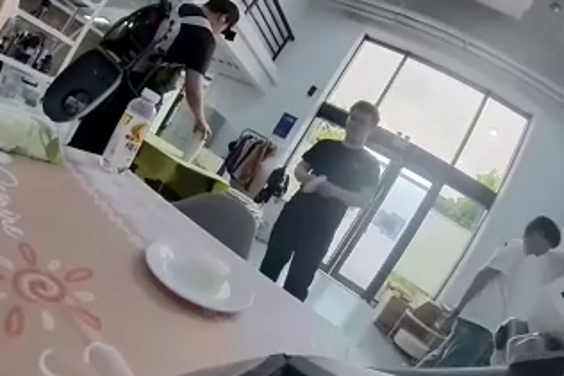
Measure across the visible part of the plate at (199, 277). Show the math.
Physical size ≈ 15.0 cm
Opposite edges: (146, 251), (250, 303)
Size in pixels = √((250 − 146)² + (303 − 251)²) = 116 px
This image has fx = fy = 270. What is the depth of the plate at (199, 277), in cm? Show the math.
Depth = focal length × physical size ÷ size in pixels = 270 × 15.0 ÷ 116 = 34.9 cm
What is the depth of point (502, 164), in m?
3.65
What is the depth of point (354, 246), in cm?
435.5
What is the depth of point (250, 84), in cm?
465.2
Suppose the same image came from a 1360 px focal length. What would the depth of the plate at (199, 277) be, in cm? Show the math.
Depth = focal length × physical size ÷ size in pixels = 1360 × 15.0 ÷ 116 = 175.9 cm
